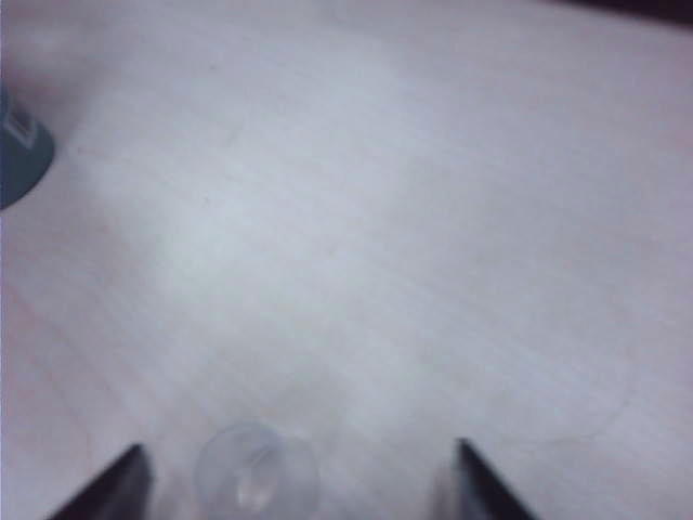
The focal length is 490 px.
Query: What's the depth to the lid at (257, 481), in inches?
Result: Looks like 5 inches.
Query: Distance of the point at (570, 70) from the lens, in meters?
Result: 0.17 meters from the camera.
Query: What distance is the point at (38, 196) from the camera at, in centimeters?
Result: The depth is 19 centimeters.
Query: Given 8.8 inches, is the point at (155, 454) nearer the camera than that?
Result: yes
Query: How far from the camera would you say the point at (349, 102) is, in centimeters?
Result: Its depth is about 18 centimeters.
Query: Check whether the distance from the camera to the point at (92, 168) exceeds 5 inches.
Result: yes
